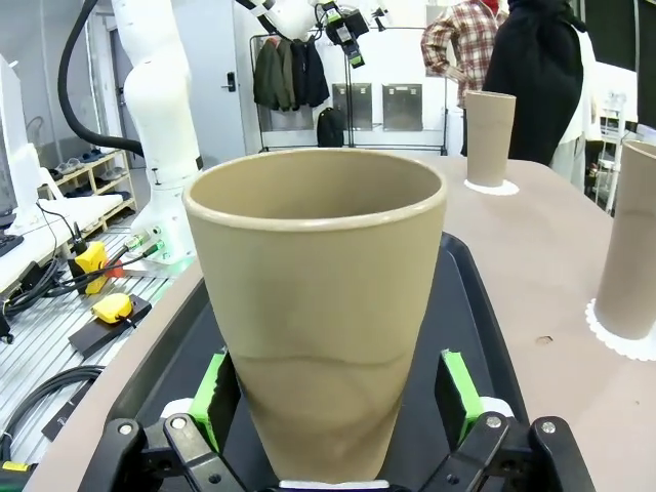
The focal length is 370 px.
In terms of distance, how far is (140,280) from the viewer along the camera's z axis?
64.3 centimetres

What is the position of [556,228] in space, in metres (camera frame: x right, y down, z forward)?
(0.308, -0.037, 0.439)

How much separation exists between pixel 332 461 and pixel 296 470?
2.4 cm

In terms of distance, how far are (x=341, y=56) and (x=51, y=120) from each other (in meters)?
2.79

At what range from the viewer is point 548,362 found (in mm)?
241

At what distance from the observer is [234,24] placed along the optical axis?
3.15 m

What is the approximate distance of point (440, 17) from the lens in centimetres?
165.9

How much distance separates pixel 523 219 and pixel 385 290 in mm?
457

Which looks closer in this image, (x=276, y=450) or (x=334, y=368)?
(x=334, y=368)

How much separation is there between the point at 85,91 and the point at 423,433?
3.68m

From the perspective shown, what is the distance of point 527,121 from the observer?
4.273ft

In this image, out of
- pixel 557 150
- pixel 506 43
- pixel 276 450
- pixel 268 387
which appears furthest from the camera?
pixel 557 150

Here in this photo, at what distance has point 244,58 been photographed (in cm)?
342.6

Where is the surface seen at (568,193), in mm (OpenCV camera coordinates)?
(426, -111, 561)

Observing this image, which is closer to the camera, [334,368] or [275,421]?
[334,368]

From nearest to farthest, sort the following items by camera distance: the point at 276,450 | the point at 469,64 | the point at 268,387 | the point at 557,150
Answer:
the point at 268,387 → the point at 276,450 → the point at 557,150 → the point at 469,64

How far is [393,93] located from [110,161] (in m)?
2.81

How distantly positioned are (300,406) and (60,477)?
19.9 cm

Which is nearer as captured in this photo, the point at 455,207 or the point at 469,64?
the point at 455,207

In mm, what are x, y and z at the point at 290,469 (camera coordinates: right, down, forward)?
(-18, 98, 150)

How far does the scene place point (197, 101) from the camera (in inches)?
139.15

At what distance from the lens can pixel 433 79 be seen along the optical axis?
11.144ft

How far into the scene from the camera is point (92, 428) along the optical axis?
8.04 inches
